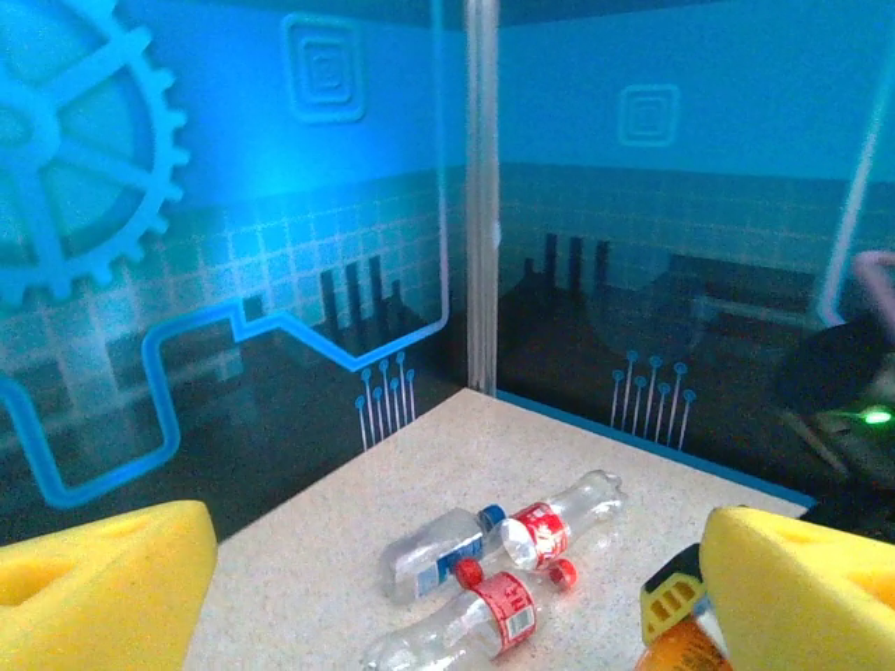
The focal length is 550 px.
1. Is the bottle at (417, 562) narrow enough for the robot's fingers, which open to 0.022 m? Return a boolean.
false
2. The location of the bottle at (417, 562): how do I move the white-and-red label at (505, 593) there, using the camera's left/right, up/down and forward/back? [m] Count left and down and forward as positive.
(0.088, -0.009, 0.050)
